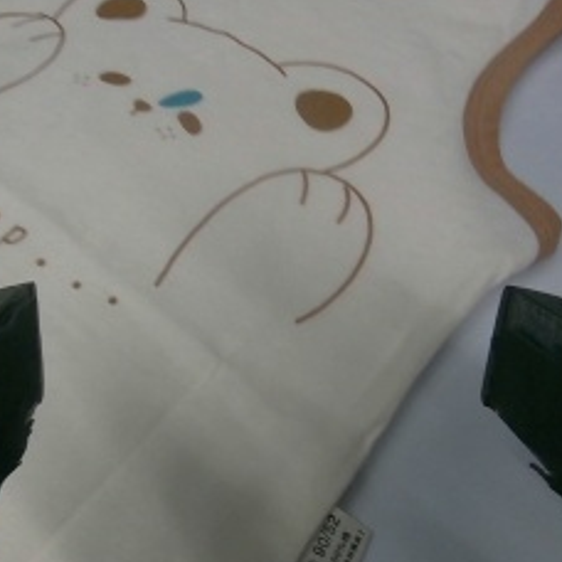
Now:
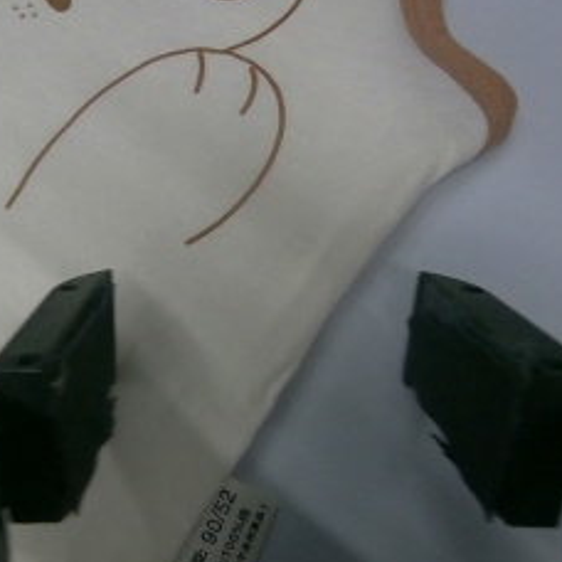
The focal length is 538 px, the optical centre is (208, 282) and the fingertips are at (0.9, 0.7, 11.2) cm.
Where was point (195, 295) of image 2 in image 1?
[303, 363]
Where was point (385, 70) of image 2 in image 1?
[453, 194]
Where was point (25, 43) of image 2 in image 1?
[167, 158]
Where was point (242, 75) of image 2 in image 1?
[338, 192]
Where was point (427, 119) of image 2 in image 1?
[488, 235]
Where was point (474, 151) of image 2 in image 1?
[527, 262]
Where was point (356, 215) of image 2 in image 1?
[432, 308]
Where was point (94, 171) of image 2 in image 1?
[223, 261]
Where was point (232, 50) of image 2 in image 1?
[330, 172]
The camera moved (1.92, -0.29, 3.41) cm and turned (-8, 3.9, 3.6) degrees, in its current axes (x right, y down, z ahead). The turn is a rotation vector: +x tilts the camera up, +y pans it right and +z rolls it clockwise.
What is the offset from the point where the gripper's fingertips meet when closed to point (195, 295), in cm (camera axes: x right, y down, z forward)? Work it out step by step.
In image 1: (303, 363)
Lens distortion: small
With the camera's turn undone = (303, 363) rotated by (8, -3.9, -3.6) degrees = (267, 282)
Disparity in x = 267 - 195 = 72 px
Pixels from centre = 267 - 208 = 59 px
Depth = (focal length × move right - pixels from centre × move ahead) / disparity = (538 × 1.92 - 59 × 3.41) / 72 = (1032.96 - 201.19) / 72 = 831.77 / 72 = 11.6 cm
Right of the camera = (x - centre x) × depth / focal length = (195 - 208) × 11.6 / 538 = -0.3 cm
Down from the camera = (y - centre y) × depth / focal length = (295 - 282) × 11.6 / 538 = 0.3 cm
From the fingertips = (right, down, depth) - fingertips = (-0.3, 0.3, 11.6) - (0.9, 0.7, 11.2) = (-1.2, -0.4, 0.4) cm
Between the fingers? yes
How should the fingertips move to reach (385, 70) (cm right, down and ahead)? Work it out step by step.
In image 1: (453, 194)
Lens distortion: small
With the camera's turn undone = (453, 194) rotated by (8, -3.9, -3.6) degrees = (409, 104)
Disparity in y = 104 - 70 = 34 px
Pixels from centre = 104 - 282 = -178 px
Depth = (focal length × move down - pixels from centre × move ahead) / disparity = (538 × (-0.29) - (-178) × 3.41) / 34 = (-156.02 - (-606.98)) / 34 = 450.96 / 34 = 13.3 cm
Right of the camera = (x - centre x) × depth / focal length = (385 - 208) × 13.3 / 538 = 4.4 cm
Down from the camera = (y - centre y) × depth / focal length = (70 - 282) × 13.3 / 538 = -5.2 cm
From the fingertips = (right, down, depth) - fingertips = (4.4, -5.2, 13.3) - (0.9, 0.7, 11.2) = (3.5, -5.9, 2.1) cm
Between the fingers? no
